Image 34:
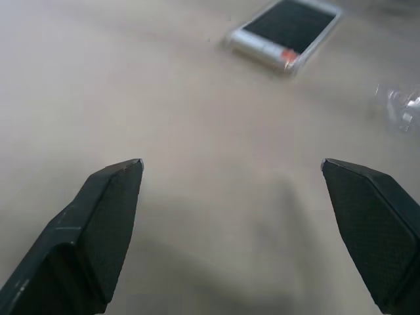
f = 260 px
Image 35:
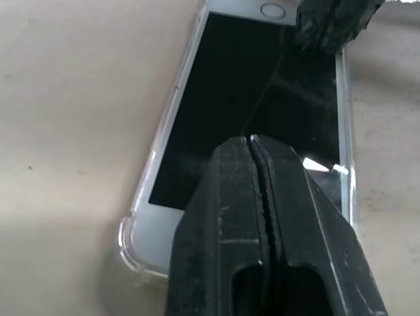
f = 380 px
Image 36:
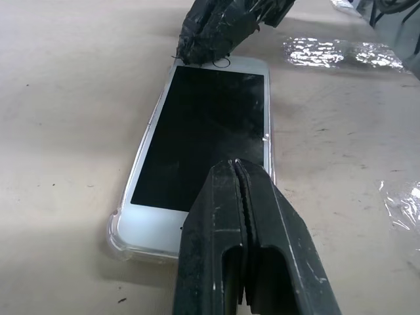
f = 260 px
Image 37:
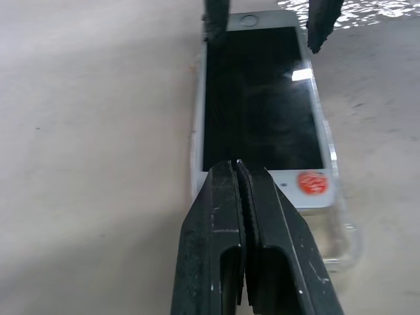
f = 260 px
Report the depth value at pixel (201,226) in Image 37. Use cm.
approx. 6.2 centimetres
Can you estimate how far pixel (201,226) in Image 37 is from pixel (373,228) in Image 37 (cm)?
approx. 6.7 centimetres
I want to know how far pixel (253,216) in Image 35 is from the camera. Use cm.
approx. 6.5 centimetres
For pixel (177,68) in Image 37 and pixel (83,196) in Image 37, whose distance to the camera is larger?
pixel (177,68) in Image 37
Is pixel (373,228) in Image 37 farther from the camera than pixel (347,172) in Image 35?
no
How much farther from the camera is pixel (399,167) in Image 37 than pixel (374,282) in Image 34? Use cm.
3.4 centimetres
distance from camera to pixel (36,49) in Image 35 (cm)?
approx. 13.7 centimetres
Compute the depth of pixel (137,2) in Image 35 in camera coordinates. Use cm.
approx. 15.7 centimetres
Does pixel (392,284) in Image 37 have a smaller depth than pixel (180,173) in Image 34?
yes
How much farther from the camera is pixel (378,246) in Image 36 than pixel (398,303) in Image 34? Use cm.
3.4 centimetres
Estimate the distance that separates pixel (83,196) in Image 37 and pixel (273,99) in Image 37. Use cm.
approx. 9.5 centimetres
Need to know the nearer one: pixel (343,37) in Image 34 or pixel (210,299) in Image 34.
pixel (210,299) in Image 34
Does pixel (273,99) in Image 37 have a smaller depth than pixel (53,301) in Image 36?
no
